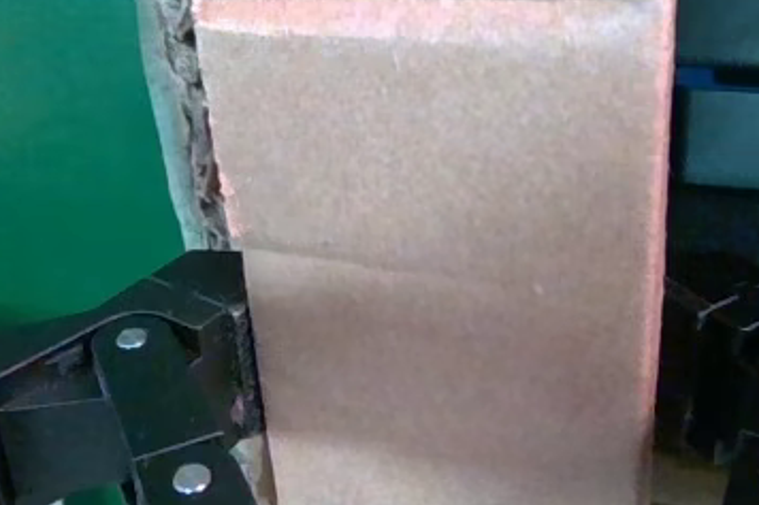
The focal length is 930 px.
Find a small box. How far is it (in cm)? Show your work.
Position in the image: (438, 194)
Opposite edges: (219, 164), (665, 135)
Size in pixels = √((665 - 219)² + (164 - 135)²) = 447 px
Actual size ≈ 5.8 cm
Depth = focal length · actual size / size in pixels = 930 · 5.8 / 447 = 12.1 cm
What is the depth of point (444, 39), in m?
0.113
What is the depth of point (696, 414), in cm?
13.1
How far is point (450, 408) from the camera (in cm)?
12.9
